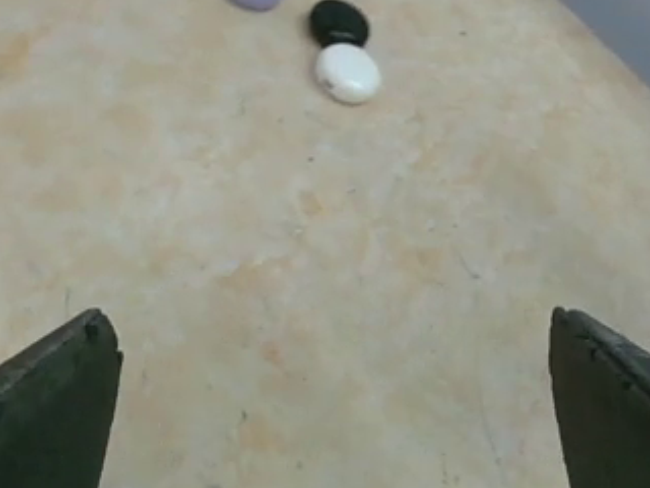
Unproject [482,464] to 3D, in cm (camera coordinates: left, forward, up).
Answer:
(-8.8, 44.7, -12.4)

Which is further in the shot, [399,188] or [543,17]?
[543,17]

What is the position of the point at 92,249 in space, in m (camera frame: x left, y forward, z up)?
(0.125, 0.427, -0.003)

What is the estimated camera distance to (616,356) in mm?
117

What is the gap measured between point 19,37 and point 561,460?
417 mm

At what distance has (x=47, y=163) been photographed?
44.6 cm

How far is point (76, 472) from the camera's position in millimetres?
125

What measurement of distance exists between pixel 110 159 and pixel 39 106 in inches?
2.08

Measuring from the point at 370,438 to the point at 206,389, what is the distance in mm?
93

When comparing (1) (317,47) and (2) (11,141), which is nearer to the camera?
(2) (11,141)

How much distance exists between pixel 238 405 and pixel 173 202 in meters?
0.13

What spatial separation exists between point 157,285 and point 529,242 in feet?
0.90

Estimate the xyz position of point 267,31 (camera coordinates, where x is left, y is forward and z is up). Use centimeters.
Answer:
(4.3, 58.3, 15.7)

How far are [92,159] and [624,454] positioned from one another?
0.40 m

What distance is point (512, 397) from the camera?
18.98 inches

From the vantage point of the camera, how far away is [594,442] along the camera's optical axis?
12.3cm

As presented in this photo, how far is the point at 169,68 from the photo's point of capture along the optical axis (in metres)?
0.52

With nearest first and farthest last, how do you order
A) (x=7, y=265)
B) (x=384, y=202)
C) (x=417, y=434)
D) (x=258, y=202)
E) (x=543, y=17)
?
(x=7, y=265), (x=417, y=434), (x=258, y=202), (x=384, y=202), (x=543, y=17)

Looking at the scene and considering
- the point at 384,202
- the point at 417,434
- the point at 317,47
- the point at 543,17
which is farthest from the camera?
the point at 543,17

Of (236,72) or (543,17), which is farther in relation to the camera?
(543,17)

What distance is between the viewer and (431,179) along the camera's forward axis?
0.56m

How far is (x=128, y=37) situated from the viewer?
20.66 inches

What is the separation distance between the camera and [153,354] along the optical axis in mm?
407
